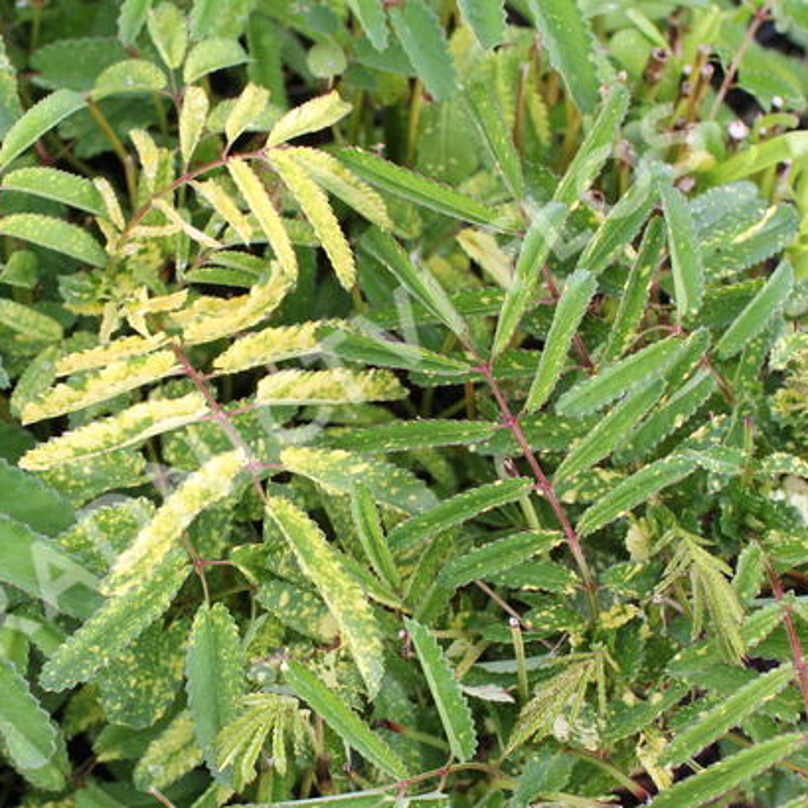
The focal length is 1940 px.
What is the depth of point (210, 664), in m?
0.468
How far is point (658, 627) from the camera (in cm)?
48.4
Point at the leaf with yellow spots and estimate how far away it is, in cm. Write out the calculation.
Pixel: (334, 587)
Endpoints: (279, 496), (382, 682)
Size in pixels = √((382 - 279)² + (682 - 496)²) = 213 px
Physical size ≈ 5.0 cm
Distance = focal length × physical size / size in pixels = 1940 × 5.0 / 213 = 45.5 cm
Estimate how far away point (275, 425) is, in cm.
48.6
